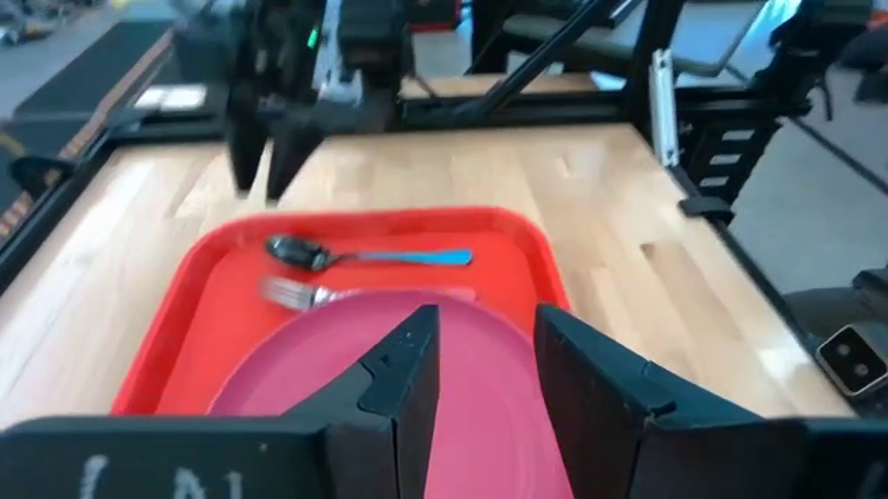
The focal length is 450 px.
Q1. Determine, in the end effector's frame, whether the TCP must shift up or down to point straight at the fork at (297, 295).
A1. Down.

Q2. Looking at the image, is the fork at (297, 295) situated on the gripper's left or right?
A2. Left.

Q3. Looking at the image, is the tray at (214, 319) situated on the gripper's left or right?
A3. Left.

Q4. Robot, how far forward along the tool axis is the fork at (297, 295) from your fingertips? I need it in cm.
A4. 26.6 cm.

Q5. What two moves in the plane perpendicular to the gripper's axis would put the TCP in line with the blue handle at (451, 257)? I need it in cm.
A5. 0.7 cm to the left; 10.1 cm down.

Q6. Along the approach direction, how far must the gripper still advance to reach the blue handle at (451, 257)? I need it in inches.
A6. 12.8 in.

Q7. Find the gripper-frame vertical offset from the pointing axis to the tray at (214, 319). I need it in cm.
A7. 13.5 cm down.

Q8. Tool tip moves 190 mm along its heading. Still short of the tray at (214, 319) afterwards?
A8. Yes.

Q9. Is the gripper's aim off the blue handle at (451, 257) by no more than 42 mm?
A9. No.

